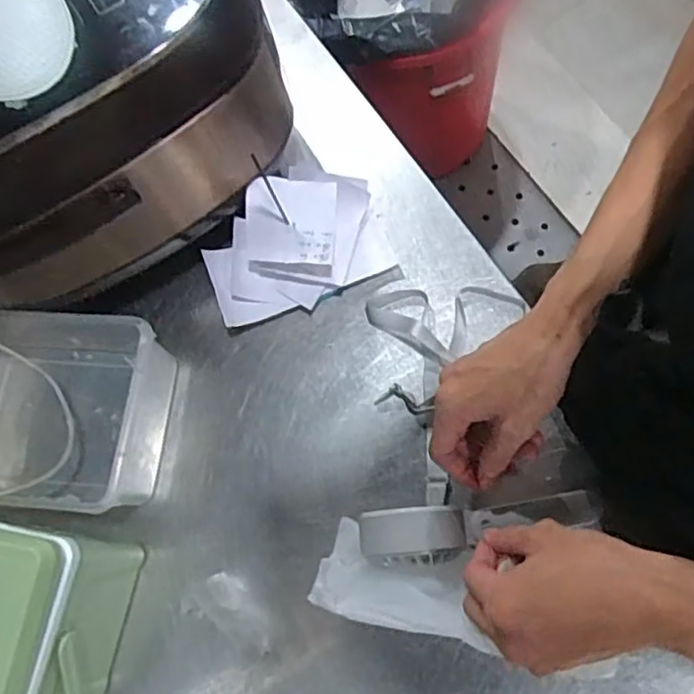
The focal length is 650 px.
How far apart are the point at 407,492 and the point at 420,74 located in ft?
2.661

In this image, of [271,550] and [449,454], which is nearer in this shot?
[449,454]

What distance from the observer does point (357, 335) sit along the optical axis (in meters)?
0.606

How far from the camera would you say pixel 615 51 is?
1.457m

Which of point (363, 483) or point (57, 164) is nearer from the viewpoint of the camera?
point (57, 164)

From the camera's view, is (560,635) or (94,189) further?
(94,189)

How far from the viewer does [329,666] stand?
1.716 feet

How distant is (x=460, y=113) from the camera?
131.9 centimetres

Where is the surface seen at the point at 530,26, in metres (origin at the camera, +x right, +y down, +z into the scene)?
(0.463, -0.808, 1.569)

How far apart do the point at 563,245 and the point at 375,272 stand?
94.8 cm

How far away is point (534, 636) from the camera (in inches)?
15.14

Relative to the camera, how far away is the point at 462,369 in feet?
1.494

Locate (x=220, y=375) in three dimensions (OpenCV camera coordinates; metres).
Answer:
(-0.116, 0.026, 0.619)

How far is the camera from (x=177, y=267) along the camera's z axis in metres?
0.642

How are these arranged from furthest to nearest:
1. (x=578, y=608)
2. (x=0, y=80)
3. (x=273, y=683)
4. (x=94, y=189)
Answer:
(x=273, y=683) → (x=94, y=189) → (x=0, y=80) → (x=578, y=608)

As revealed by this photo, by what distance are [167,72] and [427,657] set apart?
1.549 ft

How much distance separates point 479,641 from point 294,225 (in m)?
0.352

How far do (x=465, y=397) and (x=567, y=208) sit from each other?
3.854 feet

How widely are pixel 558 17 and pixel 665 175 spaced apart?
1435 mm

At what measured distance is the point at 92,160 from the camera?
0.452 meters

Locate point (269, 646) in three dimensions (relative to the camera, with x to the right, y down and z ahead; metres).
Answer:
(-0.059, 0.237, 0.533)

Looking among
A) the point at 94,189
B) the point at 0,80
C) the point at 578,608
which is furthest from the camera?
the point at 94,189

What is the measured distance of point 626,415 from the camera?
43.4cm
